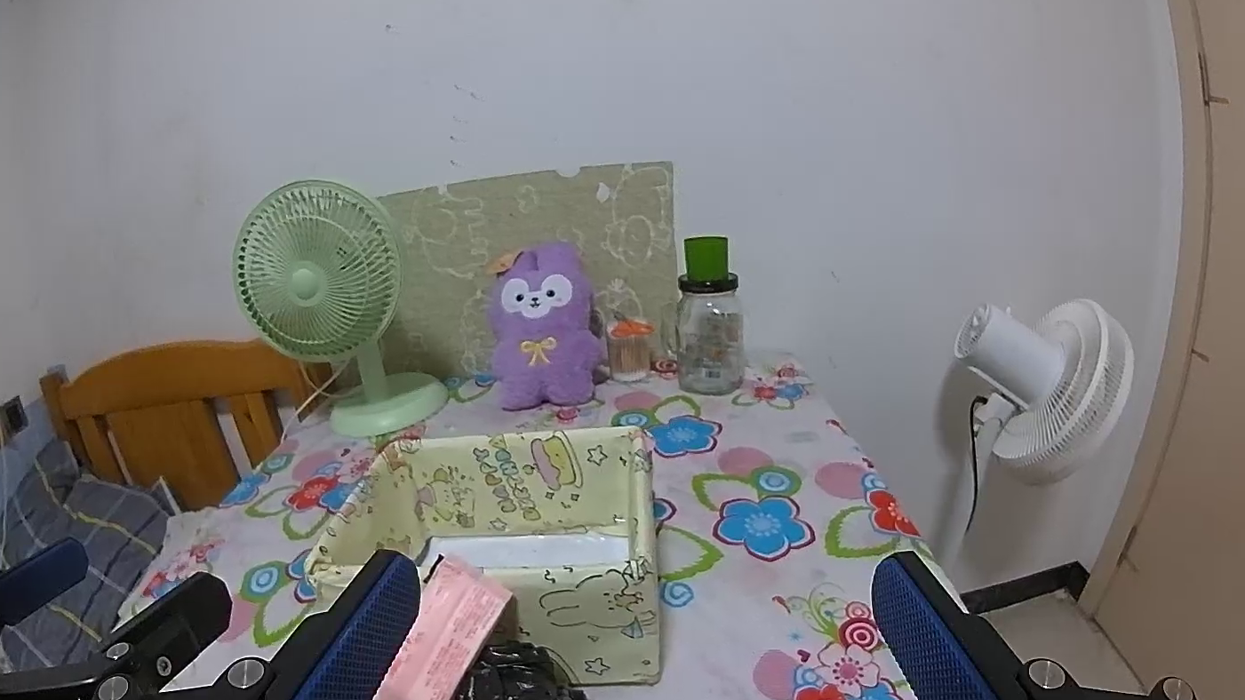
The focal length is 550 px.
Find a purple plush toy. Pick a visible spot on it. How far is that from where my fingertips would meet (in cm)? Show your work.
Where the fingertips would meet: pixel (648, 550), depth ~ 12.9 cm
Purple plush toy: pixel (541, 330), depth ~ 64.9 cm
Forward = object depth - fingertip depth = 64.9 - 12.9 = 52.0 cm
Right of the fingertips ~ -12.4 cm
Down from the fingertips ~ -12.1 cm
Distance = sqrt(forward**2 + right**2 + down**2) = sqrt(52.0**2 + (-12.4)**2 + (-12.1)**2) = 54.8 cm
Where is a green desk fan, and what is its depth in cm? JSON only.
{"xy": [325, 289], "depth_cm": 51.3}
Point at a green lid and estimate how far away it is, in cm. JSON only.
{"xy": [706, 259], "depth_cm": 60.8}
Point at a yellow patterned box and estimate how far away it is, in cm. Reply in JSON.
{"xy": [506, 503], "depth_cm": 40.0}
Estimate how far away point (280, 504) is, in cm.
48.8
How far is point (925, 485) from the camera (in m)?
0.904
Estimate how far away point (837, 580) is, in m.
0.357
